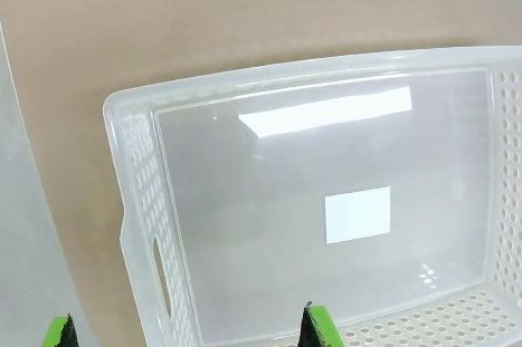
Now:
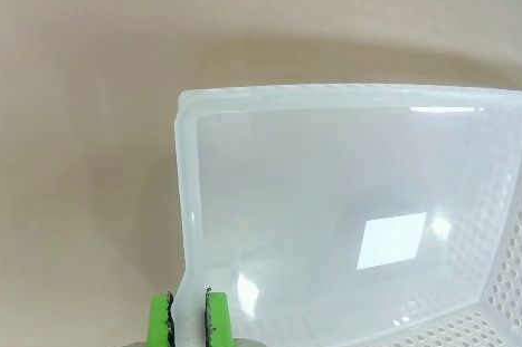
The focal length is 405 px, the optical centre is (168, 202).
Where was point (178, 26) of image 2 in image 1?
[498, 23]
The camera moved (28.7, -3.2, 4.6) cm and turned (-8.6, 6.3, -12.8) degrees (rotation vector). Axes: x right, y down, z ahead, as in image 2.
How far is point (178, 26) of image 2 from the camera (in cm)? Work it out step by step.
Match in image 1: (498, 23)
Lens distortion: too large to triangulate
Depth ~ 20.6 cm
